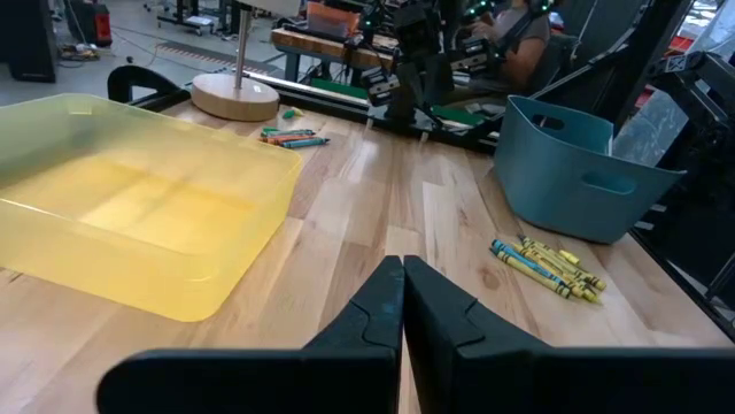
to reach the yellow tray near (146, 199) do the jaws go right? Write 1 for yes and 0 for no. 0
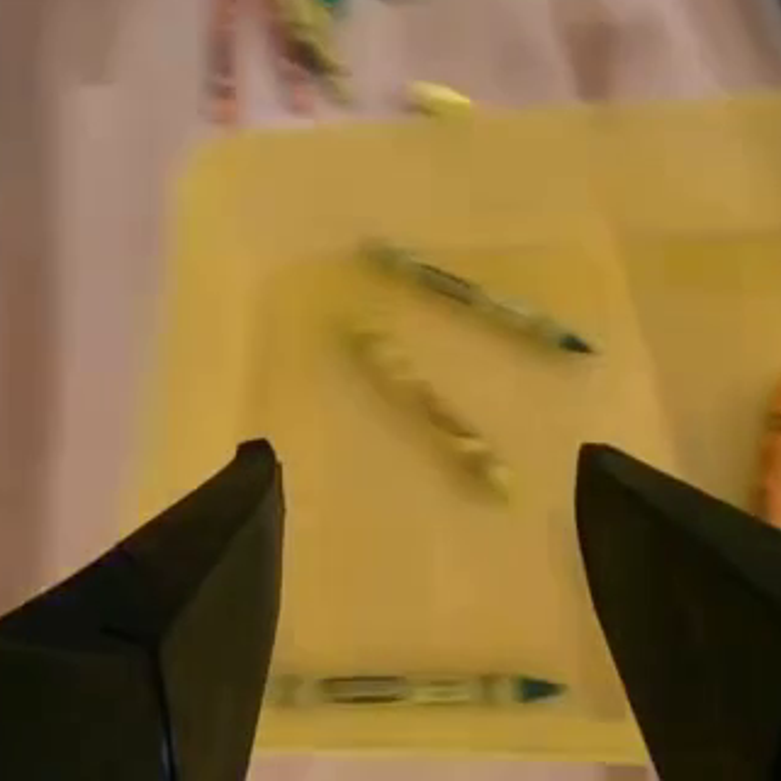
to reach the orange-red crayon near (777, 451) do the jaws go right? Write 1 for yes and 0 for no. 1
